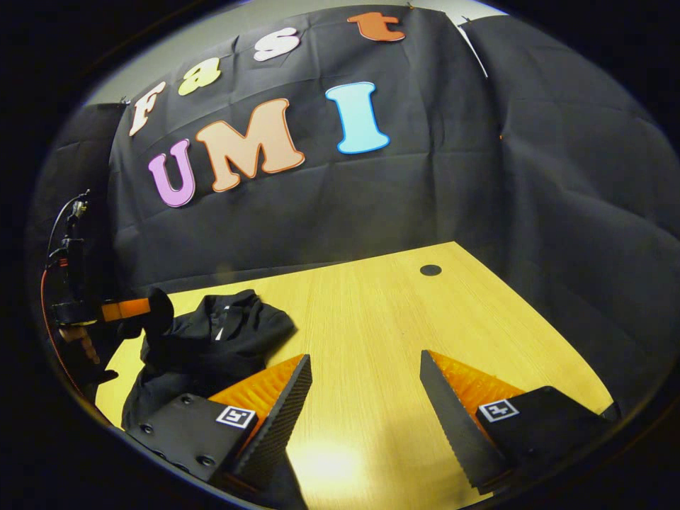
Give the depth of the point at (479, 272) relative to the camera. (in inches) 18.5 in
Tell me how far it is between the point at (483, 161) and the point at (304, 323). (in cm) 74.6 cm
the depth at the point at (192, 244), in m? 0.827 m
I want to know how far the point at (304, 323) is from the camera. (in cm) 44.7 cm
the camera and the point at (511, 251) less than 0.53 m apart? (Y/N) N
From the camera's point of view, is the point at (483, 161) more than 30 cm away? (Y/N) Y
